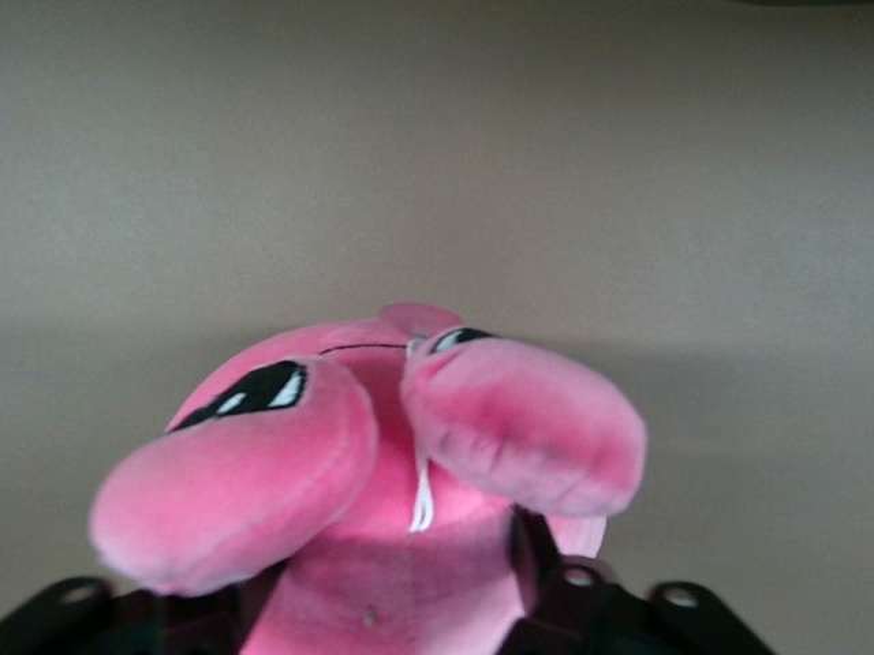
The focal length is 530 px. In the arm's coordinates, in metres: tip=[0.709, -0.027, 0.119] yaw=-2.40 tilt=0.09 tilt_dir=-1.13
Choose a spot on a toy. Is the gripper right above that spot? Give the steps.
Toy: at (369, 450)
Spot straight below the gripper: (405, 521)
Error right in the picture ~ -0.007 m
Error up in the picture ~ 0.031 m
Picture right, in the arm's axes = (cos(yaw), sin(yaw)) = (cos(-2.40), sin(-2.40)) = (-0.737, -0.675)
Picture up, in the arm's axes = (-sin(yaw), cos(yaw)) = (0.675, -0.737)
Move = error right * picture right + error up * picture up = -0.007 * (-0.737, -0.675) + 0.031 * (0.675, -0.737) = (0.026, -0.018) m
Target = tip + move = (0.709, -0.027) + (0.026, -0.018) = (0.735, -0.045) m
Distance to move = sqrt(0.026**2 + (-0.018)**2) = 0.032 m
Lined up (within 0.02 m)? 0.032 >= 0.02, so no
